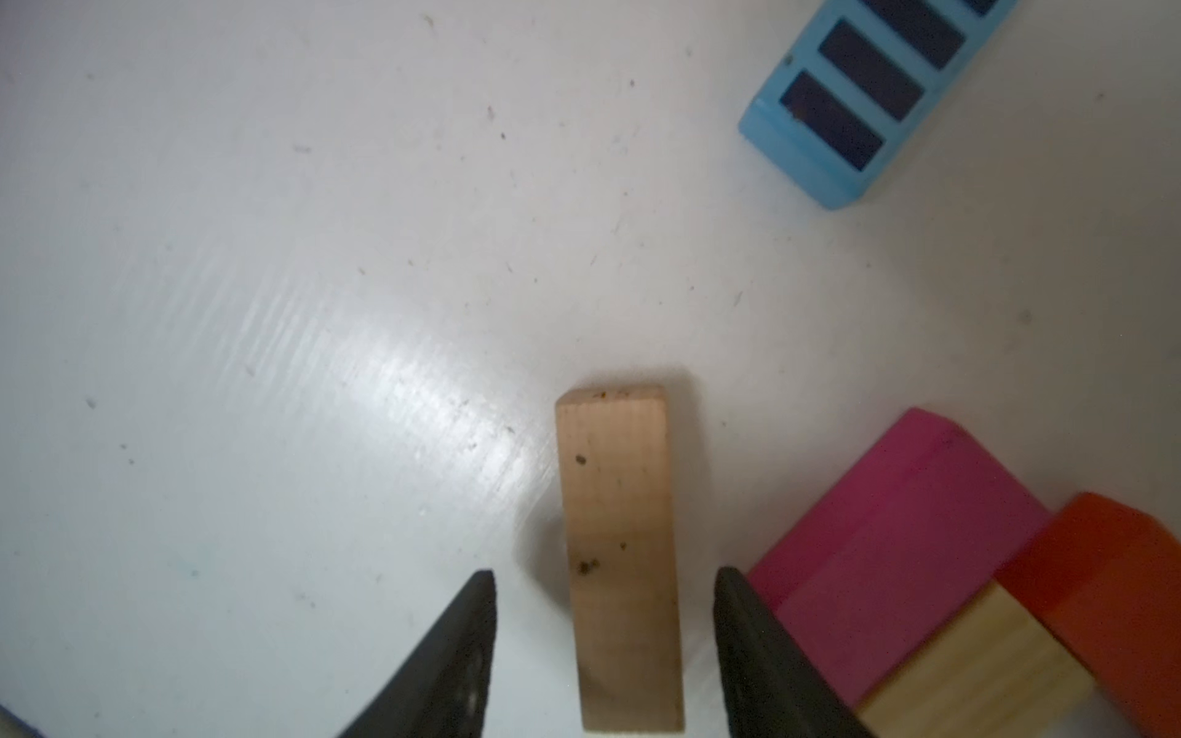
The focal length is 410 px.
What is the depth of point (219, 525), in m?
0.11
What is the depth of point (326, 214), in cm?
10.2
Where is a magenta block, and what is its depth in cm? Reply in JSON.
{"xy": [896, 542], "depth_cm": 9.1}
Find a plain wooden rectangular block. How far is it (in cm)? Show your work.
Position in the image: (616, 511)
Edge pixels: (568, 564), (675, 558)
Apparent size = sqrt((675 - 568)^2 + (564 - 558)^2) = 107 px
Physical size: about 2.4 cm
Distance from the camera = focal length * physical size / apparent size = 410 * 2.4 / 107 = 9.2 cm
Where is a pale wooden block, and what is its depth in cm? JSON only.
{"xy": [970, 665], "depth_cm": 9.1}
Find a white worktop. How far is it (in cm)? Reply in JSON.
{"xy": [256, 256], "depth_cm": 10.4}
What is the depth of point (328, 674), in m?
0.12
